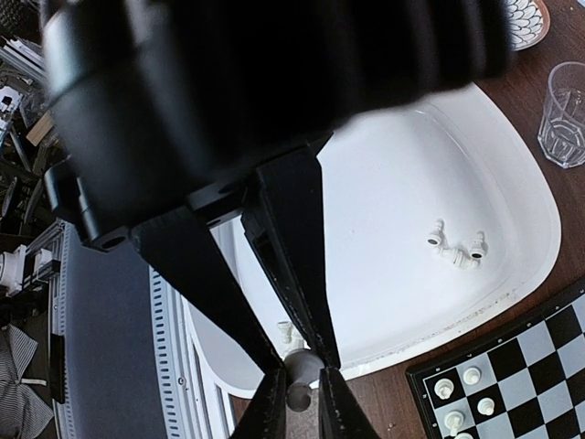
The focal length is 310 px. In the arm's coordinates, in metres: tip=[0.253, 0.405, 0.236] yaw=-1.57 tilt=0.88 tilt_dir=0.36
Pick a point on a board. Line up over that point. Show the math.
Board: pixel (531, 360)
Where the gripper would land: (376, 356)
Offset right in the picture ~ 0.138 m
Offset up in the picture ~ -0.028 m
Picture right, in the arm's axes = (cos(yaw), sin(yaw)) = (cos(-1.57), sin(-1.57)) = (0.001, -1.000)
Picture up, in the arm's axes = (-sin(yaw), cos(yaw)) = (1.000, 0.001)
Move = offset right * picture right + offset up * picture up = 0.138 * (0.001, -1.000) + (-0.028) * (1.000, 0.001) = (-0.028, -0.138) m
Target = tip + move = (0.253, 0.405) + (-0.028, -0.138) = (0.225, 0.267) m
Distance to move = sqrt((-0.028)**2 + (-0.138)**2) = 0.141 m
Lined up already (within 0.02 m)? 0.141 >= 0.02, so no
